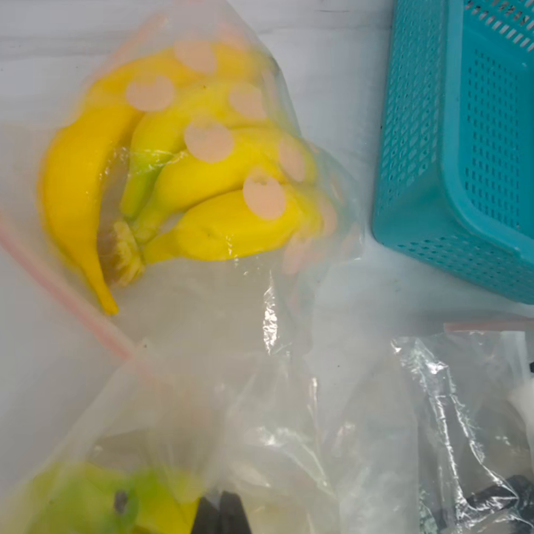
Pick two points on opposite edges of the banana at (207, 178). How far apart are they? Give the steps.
Physical span: about 9.7 cm
Edges: (148, 200), (304, 144)
Span in pixels = sqrt((304 - 148)^2 + (200 - 144)^2) = 166 px
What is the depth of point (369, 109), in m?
0.34
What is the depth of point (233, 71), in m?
0.21
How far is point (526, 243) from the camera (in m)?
0.22
